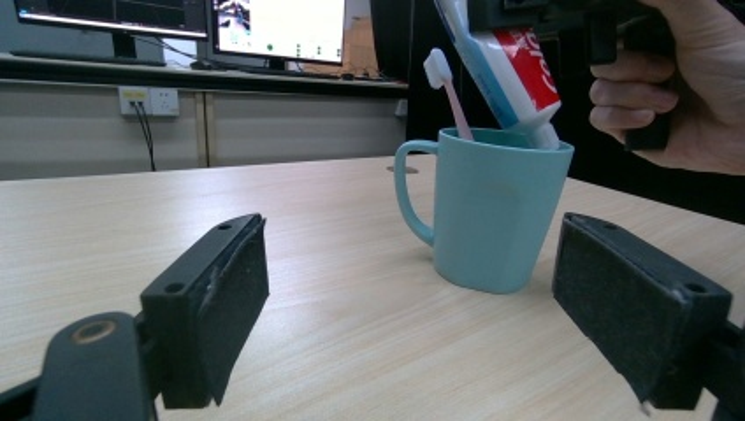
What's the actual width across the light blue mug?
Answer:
I'd say 0.108 m.
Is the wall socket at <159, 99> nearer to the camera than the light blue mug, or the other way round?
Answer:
It's the light blue mug.
